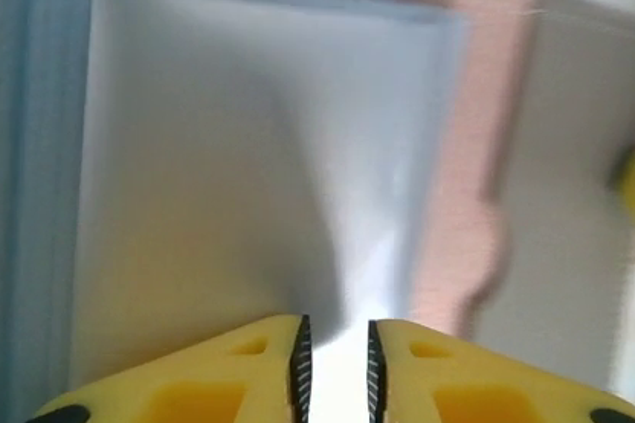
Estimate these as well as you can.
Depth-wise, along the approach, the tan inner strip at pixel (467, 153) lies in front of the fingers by 36 mm.
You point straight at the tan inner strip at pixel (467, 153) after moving 25 mm right and 15 mm up.
